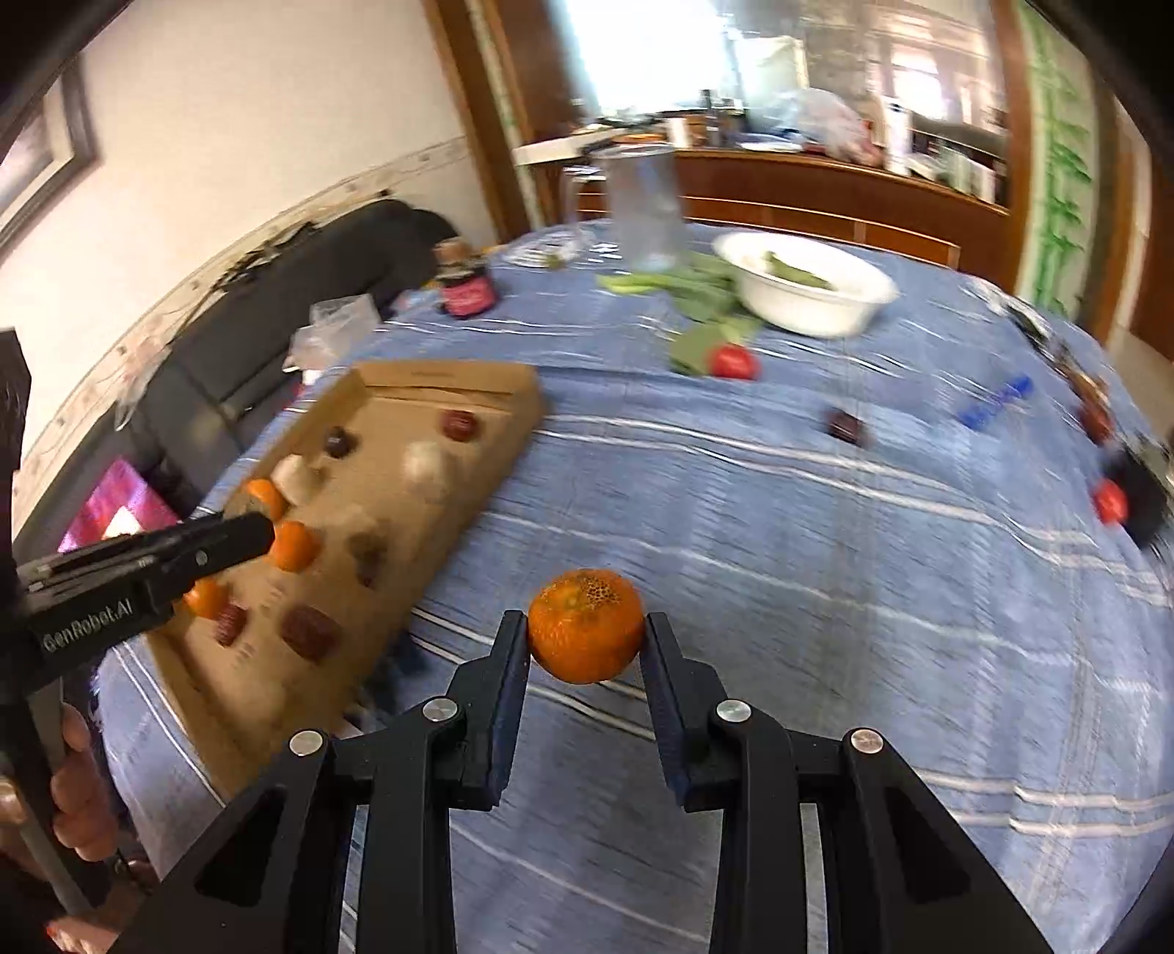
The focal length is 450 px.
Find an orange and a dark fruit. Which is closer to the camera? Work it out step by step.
Orange: at (585, 624), depth ≈ 10.8 cm
Dark fruit: at (844, 425), depth ≈ 23.1 cm
Depths: 10.8 < 23.1
Closer: orange
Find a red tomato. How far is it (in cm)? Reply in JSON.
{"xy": [734, 360], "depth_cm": 27.4}
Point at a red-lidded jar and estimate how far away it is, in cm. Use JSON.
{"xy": [465, 290], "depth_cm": 43.2}
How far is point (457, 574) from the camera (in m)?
0.23
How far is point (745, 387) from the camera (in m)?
0.27
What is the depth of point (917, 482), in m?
0.20
